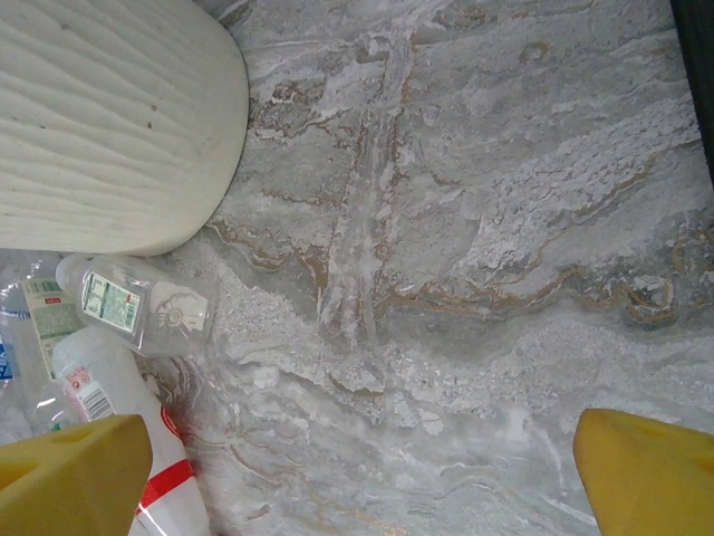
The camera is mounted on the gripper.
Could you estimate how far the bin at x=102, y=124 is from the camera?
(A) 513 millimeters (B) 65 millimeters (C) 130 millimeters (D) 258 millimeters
D
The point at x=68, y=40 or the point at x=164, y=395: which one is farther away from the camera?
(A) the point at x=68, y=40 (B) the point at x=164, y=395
B
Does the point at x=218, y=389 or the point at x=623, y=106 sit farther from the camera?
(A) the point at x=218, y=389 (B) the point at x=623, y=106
A
